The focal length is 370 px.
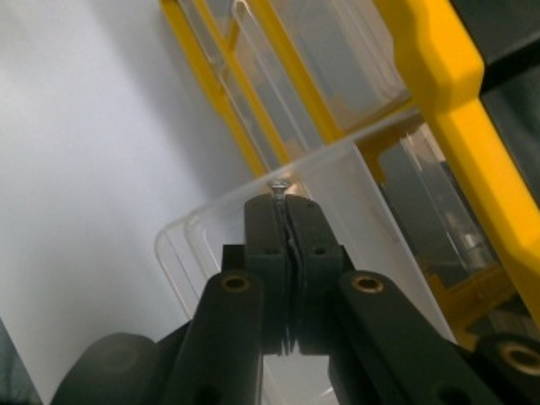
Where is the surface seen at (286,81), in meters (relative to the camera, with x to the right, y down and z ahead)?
(0.010, -0.076, 0.231)

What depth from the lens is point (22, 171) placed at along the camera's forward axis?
37.1 centimetres

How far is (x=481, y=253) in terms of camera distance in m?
0.237

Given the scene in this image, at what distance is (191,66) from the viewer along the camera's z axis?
42.0cm

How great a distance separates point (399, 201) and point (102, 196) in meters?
0.303

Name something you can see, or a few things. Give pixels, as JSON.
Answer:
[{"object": "small screw", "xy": [277, 184]}, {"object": "pulled-out clear drawer", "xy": [328, 181]}]

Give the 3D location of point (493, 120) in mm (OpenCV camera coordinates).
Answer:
(75, -28, 128)

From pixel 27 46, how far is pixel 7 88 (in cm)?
5.3

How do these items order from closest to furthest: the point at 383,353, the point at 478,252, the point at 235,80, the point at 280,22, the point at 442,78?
the point at 383,353 < the point at 442,78 < the point at 280,22 < the point at 478,252 < the point at 235,80

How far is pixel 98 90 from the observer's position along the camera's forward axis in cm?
39.6

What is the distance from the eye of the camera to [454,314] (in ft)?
0.711

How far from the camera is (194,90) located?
0.418 metres

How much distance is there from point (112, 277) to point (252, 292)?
0.357 meters

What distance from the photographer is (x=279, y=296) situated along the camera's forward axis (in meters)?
0.082

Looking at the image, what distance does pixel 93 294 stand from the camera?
0.375 metres

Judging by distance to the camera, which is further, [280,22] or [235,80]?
[235,80]

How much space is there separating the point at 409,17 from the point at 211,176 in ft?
1.022

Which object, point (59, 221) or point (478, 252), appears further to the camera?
point (59, 221)
